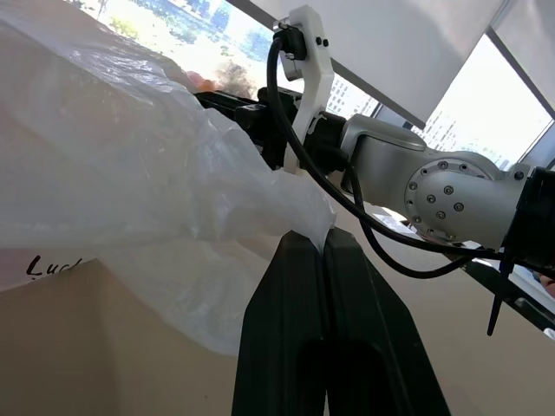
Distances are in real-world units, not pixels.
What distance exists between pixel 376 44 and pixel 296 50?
2.839 ft

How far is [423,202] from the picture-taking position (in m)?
0.243

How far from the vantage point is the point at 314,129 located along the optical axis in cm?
24.9

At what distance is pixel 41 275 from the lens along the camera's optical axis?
18.0cm

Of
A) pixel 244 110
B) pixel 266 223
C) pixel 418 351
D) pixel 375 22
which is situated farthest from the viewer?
pixel 375 22

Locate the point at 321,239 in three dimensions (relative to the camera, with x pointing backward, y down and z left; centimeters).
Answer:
(-8.5, 0.8, -1.1)

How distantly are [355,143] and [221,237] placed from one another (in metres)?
0.172

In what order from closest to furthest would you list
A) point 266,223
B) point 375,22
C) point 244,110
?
point 266,223 < point 244,110 < point 375,22

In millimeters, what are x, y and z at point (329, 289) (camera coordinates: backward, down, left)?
(-69, 16, -10)

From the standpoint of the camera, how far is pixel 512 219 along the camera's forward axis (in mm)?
215

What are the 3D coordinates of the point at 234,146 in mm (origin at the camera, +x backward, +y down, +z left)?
(-109, -20, 14)

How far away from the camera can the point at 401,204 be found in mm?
257

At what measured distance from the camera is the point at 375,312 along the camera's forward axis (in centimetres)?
6.3

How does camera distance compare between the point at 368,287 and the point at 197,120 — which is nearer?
the point at 368,287

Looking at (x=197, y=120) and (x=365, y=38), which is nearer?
(x=197, y=120)

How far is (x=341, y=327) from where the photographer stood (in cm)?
6.1

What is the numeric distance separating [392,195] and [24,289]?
239mm

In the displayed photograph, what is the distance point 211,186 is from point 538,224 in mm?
209

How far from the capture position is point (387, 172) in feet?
0.830

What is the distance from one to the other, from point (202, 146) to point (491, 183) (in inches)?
7.77

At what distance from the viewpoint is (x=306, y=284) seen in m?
0.068

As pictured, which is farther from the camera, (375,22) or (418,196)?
(375,22)

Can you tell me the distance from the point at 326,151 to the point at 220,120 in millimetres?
147
